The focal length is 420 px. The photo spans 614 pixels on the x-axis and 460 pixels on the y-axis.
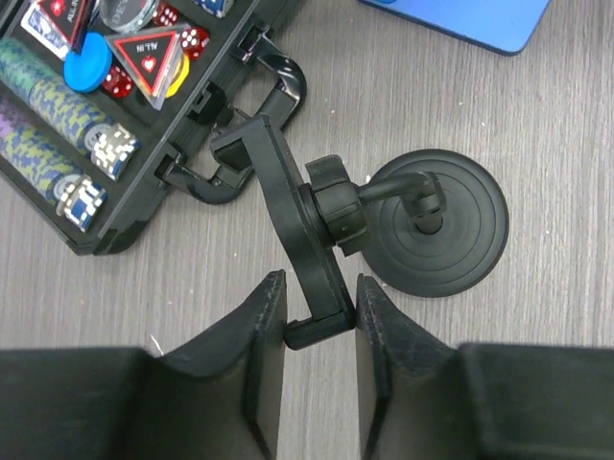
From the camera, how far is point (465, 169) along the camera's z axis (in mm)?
302

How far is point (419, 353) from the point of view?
0.252 ft

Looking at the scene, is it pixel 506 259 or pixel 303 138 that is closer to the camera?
pixel 506 259

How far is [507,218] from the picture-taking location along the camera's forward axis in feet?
0.96

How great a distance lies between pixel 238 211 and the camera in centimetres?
36.9

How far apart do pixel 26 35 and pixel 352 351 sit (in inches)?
15.75

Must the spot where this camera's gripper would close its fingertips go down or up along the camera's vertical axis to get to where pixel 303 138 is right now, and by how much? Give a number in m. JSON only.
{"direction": "up", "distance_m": 0.097}

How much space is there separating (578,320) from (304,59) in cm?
29.7

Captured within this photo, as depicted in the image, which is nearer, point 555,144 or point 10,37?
point 555,144

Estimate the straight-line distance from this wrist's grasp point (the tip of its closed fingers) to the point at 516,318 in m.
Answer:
0.21

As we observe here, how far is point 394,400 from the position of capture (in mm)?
55

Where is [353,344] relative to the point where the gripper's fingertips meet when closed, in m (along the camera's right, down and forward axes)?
(0.034, 0.073, 0.181)

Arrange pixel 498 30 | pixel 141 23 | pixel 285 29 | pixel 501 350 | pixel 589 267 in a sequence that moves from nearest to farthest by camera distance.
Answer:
pixel 501 350
pixel 589 267
pixel 498 30
pixel 141 23
pixel 285 29

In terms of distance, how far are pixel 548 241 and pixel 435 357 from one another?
0.27m

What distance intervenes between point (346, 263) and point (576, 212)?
0.565 feet

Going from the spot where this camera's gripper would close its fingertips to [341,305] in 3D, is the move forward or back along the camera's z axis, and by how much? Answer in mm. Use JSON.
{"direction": "back", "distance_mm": 20}

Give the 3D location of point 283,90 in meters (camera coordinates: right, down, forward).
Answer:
(-0.018, -0.112, 0.335)

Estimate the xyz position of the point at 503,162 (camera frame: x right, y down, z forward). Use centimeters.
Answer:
(14.8, -5.1, 30.4)

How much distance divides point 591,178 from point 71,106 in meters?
0.41

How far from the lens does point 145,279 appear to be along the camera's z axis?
39.4cm

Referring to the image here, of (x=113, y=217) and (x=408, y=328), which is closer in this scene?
(x=408, y=328)

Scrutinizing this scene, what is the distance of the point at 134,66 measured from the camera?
0.34 metres

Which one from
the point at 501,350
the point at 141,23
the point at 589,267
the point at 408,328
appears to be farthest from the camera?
the point at 141,23

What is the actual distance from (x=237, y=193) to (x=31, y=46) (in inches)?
9.10

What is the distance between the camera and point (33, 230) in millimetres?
440

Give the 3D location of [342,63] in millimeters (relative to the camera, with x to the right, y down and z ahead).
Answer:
(31, -140, 347)

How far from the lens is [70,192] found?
342 millimetres
